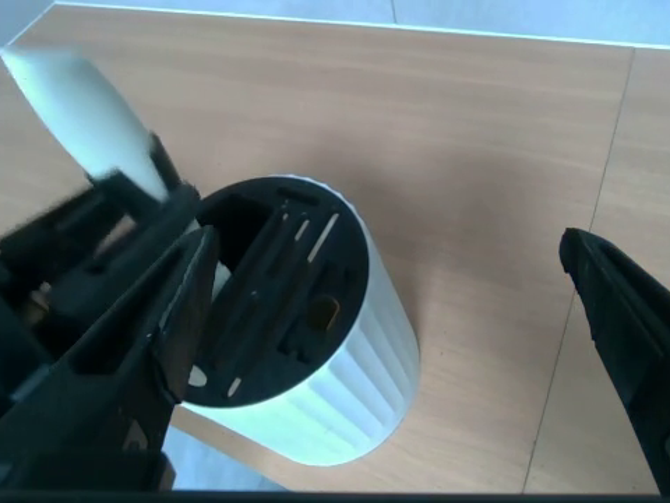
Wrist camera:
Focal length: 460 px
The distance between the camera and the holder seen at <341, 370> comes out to 23.9 centimeters.
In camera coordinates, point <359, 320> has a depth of 23.5 centimeters.
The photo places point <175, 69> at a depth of 76.9 centimeters.
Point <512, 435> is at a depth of 36.1 centimeters.
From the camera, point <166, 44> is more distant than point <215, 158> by 19.6 centimeters.
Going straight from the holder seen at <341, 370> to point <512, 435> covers 20.6 centimeters.
